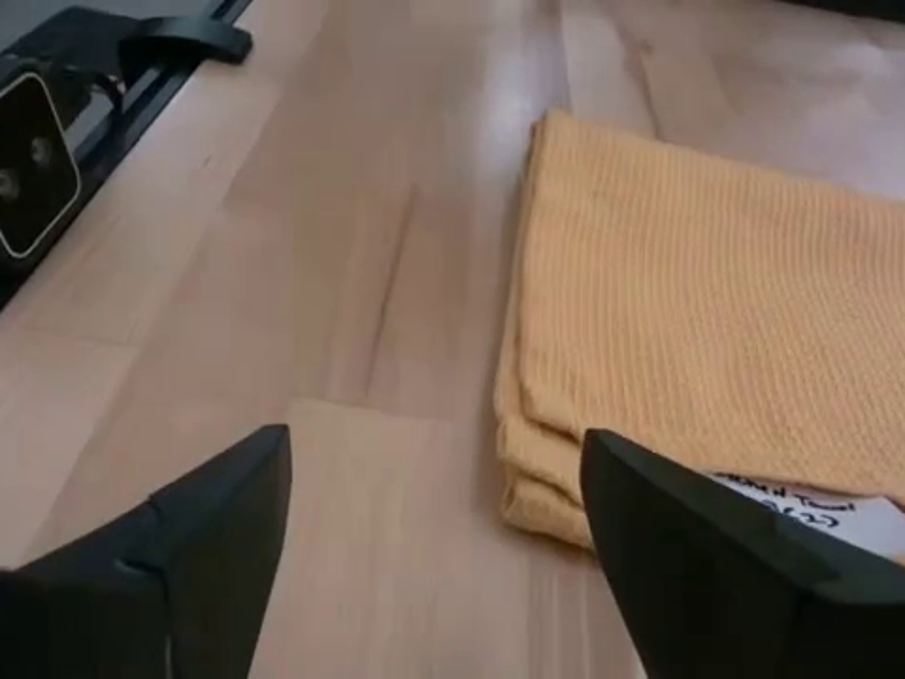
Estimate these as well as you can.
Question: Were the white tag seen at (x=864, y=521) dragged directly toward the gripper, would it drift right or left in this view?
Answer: Left.

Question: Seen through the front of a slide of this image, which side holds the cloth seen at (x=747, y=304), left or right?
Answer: Right.

